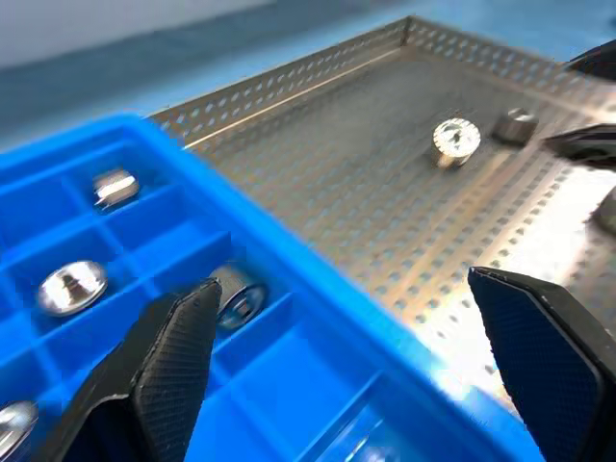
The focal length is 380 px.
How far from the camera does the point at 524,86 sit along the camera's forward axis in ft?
1.534

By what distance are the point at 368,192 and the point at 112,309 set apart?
21.6cm

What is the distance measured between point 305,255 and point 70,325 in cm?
12.5

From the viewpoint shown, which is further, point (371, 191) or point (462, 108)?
point (462, 108)

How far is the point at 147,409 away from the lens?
0.062 meters

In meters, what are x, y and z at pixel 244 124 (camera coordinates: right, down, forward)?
(-0.064, -0.112, 0.384)

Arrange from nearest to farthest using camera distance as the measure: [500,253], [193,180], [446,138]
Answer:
1. [193,180]
2. [500,253]
3. [446,138]

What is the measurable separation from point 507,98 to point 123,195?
43.9 centimetres

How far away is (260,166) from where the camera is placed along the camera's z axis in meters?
0.343

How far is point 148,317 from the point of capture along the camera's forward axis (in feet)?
0.251

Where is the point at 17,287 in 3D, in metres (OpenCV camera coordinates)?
(-0.170, 0.031, 0.217)

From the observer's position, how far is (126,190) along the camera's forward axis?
0.887ft

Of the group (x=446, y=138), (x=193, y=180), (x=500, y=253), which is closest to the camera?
(x=193, y=180)

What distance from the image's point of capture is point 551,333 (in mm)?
71

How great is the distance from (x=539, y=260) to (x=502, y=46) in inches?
12.80

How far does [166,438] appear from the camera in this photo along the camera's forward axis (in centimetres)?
6.8

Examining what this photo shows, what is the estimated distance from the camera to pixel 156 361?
6.6 centimetres

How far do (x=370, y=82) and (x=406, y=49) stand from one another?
0.378 feet

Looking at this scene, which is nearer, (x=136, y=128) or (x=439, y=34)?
(x=136, y=128)

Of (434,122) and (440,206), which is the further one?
(434,122)

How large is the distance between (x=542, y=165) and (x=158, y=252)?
0.362m

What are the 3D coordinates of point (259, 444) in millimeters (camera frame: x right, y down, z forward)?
(-23, 103, 183)

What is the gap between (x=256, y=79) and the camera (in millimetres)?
402
